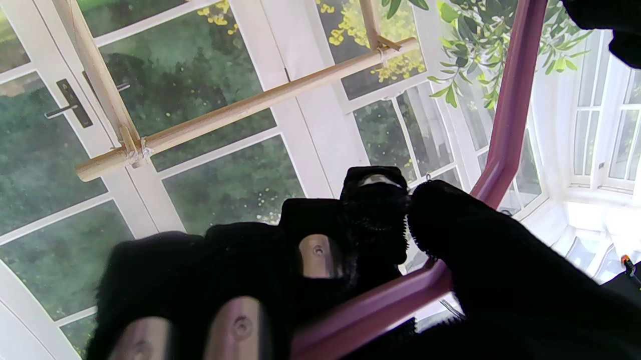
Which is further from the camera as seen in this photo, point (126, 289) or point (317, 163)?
point (317, 163)

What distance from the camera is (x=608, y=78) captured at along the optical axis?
1.951 ft

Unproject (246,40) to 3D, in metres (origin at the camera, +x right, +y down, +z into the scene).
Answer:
(-0.104, -0.231, 0.446)

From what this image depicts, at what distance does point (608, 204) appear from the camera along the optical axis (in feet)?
2.214

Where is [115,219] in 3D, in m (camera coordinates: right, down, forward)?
(-0.334, 0.065, 0.468)

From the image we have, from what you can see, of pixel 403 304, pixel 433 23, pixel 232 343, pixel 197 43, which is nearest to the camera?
pixel 232 343

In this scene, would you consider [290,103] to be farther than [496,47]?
No

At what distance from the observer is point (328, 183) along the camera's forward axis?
0.531 m

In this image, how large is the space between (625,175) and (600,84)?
262 mm

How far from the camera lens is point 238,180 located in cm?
49.4

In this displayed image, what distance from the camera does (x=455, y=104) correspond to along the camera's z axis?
561mm

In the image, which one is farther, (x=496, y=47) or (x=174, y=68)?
(x=496, y=47)

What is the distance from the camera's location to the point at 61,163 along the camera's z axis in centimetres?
43.4

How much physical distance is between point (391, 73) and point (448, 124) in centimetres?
16.5

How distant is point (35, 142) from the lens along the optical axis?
1.376 feet

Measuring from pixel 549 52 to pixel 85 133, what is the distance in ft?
2.921

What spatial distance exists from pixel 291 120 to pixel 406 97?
9.22 inches

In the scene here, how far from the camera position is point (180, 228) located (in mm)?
490

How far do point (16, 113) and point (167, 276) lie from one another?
551 mm

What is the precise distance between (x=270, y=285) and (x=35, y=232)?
596mm

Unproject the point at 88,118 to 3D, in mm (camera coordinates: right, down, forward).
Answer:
(-349, -100, 428)

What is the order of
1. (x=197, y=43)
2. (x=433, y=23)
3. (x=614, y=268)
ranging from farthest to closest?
(x=614, y=268)
(x=433, y=23)
(x=197, y=43)

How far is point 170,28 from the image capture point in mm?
420
